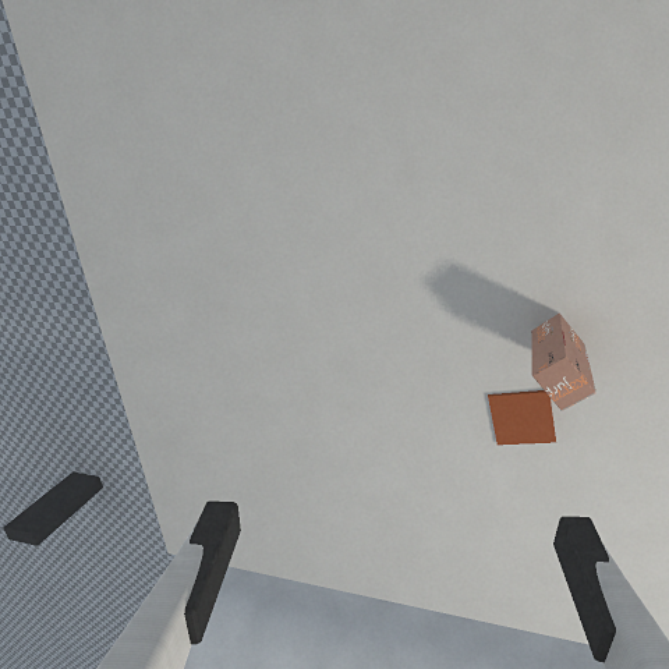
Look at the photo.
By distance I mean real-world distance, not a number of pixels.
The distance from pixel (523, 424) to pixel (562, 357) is 6.1 inches.
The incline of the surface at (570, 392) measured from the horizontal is 0°.
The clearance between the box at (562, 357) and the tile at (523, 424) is 1.3 inches.
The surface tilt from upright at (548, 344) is 0°.
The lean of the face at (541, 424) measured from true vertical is 90°.
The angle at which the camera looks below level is 58°.
